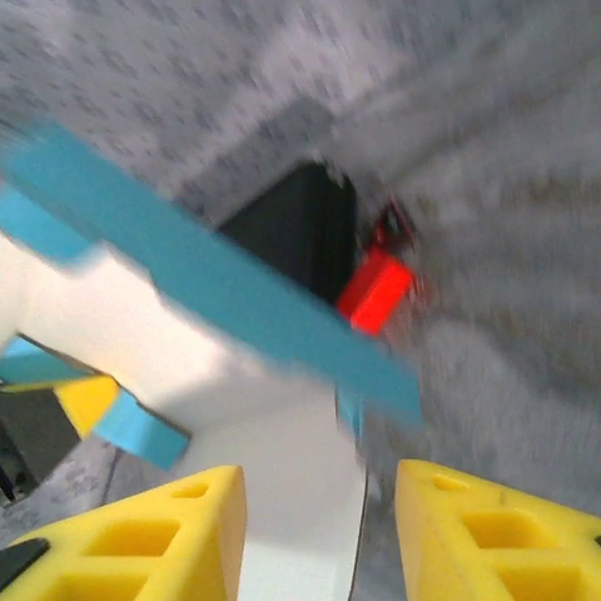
Q: lateral offset of the red block at <380, 284> from the end effector's fingertips. Right: 5.1 centimeters.
What is the projected distance from the fingertips to the red block at <380, 284> along the approach direction? About 28.7 centimeters.
